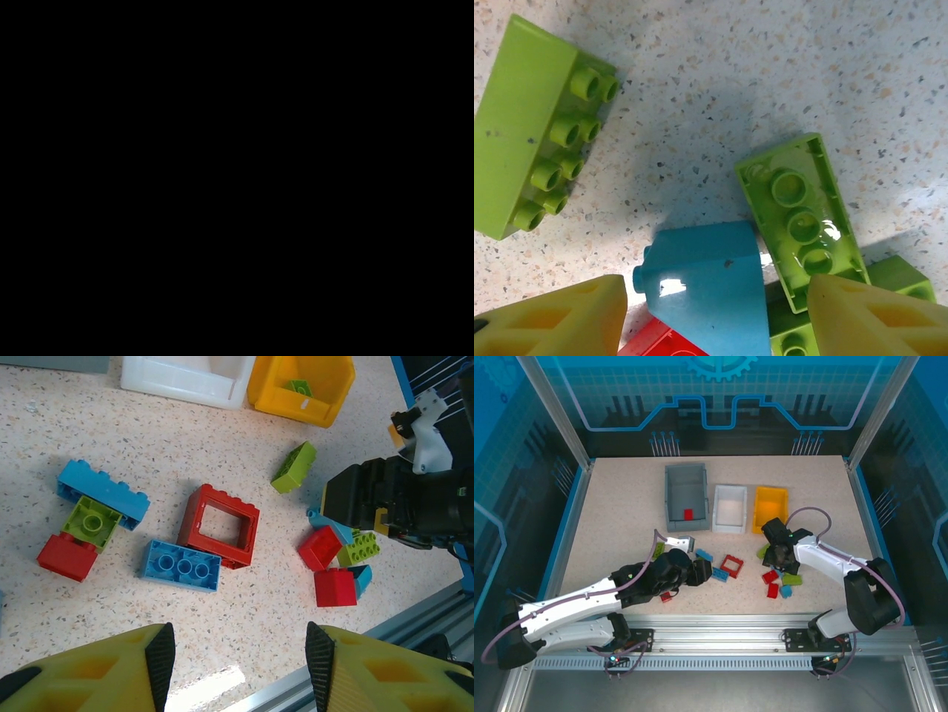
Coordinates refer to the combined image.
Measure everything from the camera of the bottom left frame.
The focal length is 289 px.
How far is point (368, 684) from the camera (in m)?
0.06
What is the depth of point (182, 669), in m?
0.24
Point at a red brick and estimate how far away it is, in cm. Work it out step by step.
Location: (67, 556)
Edges: (60, 573), (74, 541)
Size in the image = sqrt((74 - 60)^2 + (573 - 541)^2) = 35 px
Physical size ≈ 2.3 cm
Depth = focal length * physical size / size in the image = 289 * 2.3 / 35 = 19.0 cm
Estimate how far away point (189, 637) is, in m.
0.25
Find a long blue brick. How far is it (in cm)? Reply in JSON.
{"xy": [104, 493], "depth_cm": 21.2}
